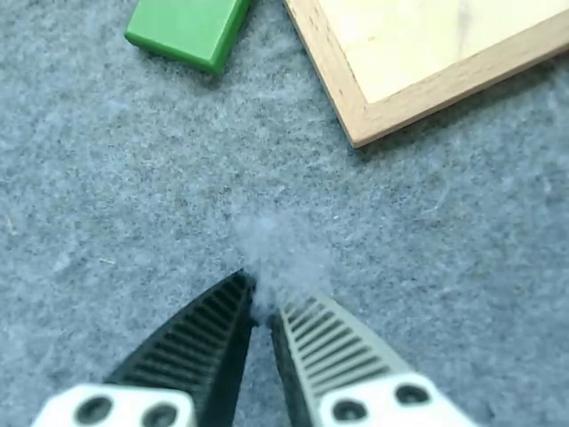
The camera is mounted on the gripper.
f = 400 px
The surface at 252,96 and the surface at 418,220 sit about 6.8 cm from each other.
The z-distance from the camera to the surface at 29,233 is 14.5 cm.
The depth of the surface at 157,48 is 13.4 cm.
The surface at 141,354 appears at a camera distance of 8.9 cm.
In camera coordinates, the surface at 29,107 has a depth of 14.9 cm.
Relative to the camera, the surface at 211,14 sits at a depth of 13.0 cm.
